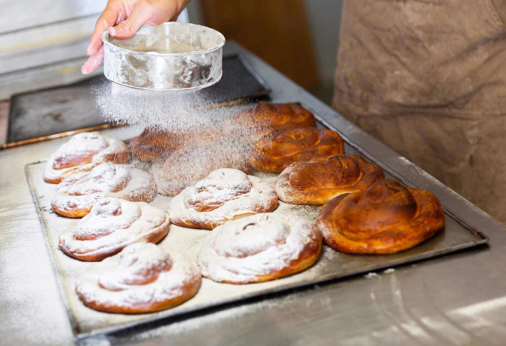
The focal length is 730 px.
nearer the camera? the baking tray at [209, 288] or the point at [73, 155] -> Pretty sure it's the baking tray at [209, 288].
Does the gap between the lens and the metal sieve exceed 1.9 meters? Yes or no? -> No
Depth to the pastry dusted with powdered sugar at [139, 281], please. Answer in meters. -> 0.735 meters.
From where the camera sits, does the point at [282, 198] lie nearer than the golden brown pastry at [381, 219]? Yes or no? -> No
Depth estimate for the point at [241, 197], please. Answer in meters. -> 0.888 meters.
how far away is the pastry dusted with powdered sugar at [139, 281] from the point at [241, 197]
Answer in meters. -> Around 0.199 meters, point to point.
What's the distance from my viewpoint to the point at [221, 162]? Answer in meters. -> The point at [221, 162] sits about 0.990 meters away.
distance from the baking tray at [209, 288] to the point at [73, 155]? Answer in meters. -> I get 0.358 meters.
